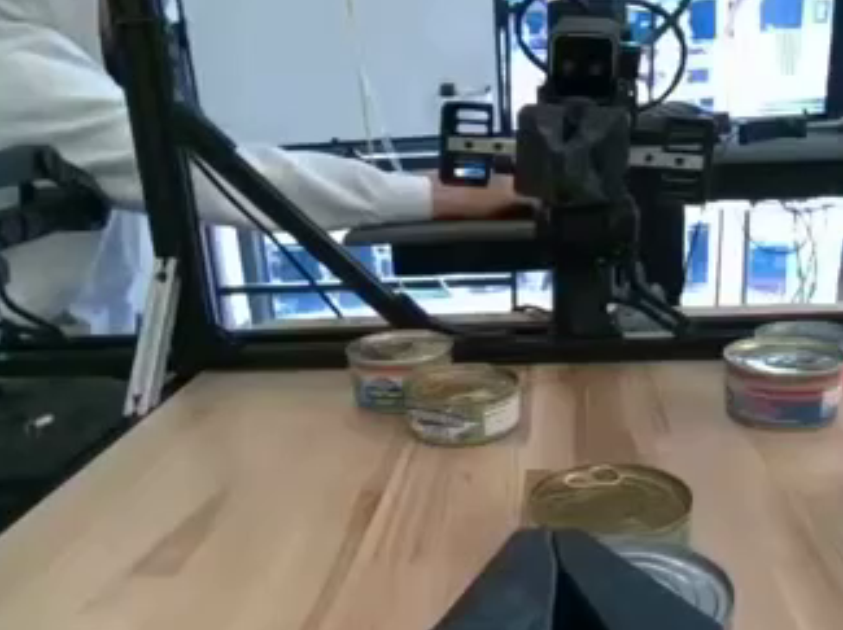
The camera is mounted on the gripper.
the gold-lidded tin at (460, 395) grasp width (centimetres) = 8
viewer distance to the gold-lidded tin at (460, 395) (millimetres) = 604
